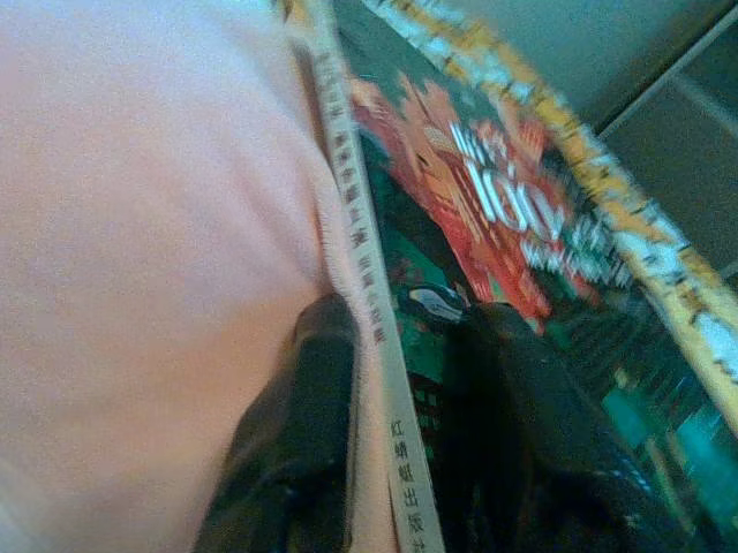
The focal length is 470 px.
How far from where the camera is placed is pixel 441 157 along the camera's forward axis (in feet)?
0.490

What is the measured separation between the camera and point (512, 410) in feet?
0.222

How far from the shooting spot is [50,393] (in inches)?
2.73

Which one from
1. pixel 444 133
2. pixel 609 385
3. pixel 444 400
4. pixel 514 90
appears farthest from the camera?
pixel 514 90

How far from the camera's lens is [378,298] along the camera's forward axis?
0.099 meters

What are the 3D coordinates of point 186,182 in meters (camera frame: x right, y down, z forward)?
(-0.039, -0.020, 0.100)

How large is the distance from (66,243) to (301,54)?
9.2 centimetres

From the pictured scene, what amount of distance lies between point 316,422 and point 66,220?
0.188ft

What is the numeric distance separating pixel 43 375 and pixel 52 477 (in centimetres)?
1.5

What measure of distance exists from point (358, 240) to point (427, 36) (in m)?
0.636

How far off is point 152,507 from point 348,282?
0.052 meters

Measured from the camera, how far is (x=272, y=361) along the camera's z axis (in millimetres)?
86

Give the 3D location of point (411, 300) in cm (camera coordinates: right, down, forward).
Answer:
(0.9, 0.5, 10.5)

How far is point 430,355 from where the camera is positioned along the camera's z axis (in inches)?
3.86

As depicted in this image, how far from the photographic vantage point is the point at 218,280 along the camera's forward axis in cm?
9.2

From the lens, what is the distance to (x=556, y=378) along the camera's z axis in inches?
2.77

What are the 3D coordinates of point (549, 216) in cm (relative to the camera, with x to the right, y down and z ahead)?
(6.6, -2.3, 17.3)

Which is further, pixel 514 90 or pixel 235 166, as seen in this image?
pixel 514 90

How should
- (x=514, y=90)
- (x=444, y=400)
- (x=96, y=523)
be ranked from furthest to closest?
(x=514, y=90), (x=444, y=400), (x=96, y=523)

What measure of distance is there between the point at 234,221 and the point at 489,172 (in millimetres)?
101

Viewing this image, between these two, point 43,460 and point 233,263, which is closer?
point 43,460

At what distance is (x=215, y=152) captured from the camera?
0.106 metres

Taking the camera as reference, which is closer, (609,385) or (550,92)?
(609,385)
